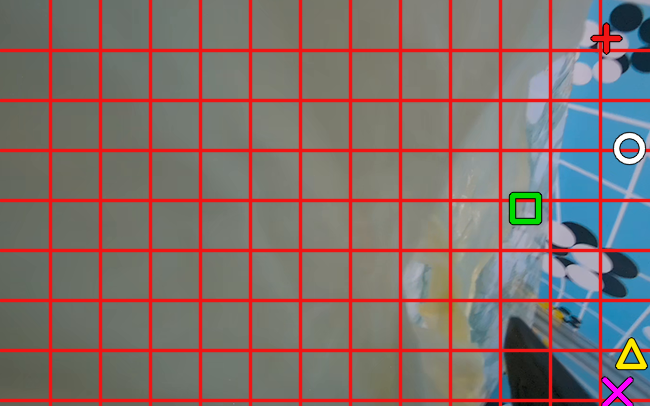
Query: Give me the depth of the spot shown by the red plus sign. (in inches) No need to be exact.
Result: Roughly 9 in.
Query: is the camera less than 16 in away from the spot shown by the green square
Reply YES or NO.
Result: YES
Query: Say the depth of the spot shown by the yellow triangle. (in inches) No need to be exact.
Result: Its depth is about 19 in.
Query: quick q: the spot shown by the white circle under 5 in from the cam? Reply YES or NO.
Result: NO
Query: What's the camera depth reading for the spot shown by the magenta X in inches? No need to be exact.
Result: I'd estimate 21 in.
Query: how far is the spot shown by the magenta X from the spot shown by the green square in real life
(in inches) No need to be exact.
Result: My estimate is 20 in.
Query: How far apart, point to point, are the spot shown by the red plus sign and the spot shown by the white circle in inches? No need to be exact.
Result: Roughly 5 in.
